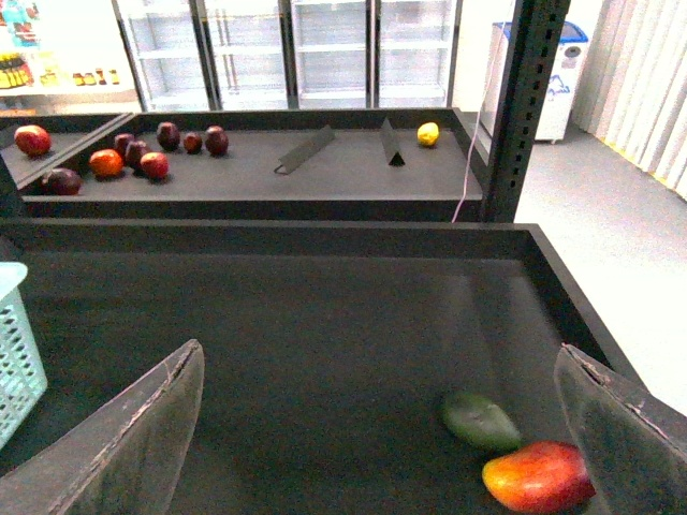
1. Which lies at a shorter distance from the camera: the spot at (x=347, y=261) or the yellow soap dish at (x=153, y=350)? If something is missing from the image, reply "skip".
skip
2. I want the one farther from the camera, the spot at (x=408, y=433) or the red-orange oval fruit at (x=536, y=475). If something is missing from the image, reply "skip".
The spot at (x=408, y=433).
3. distance from camera to the spot at (x=592, y=428)?
Roughly 87mm.
4. How far away does the spot at (x=162, y=346) sit from the point where this was shot?
Roughly 663mm.
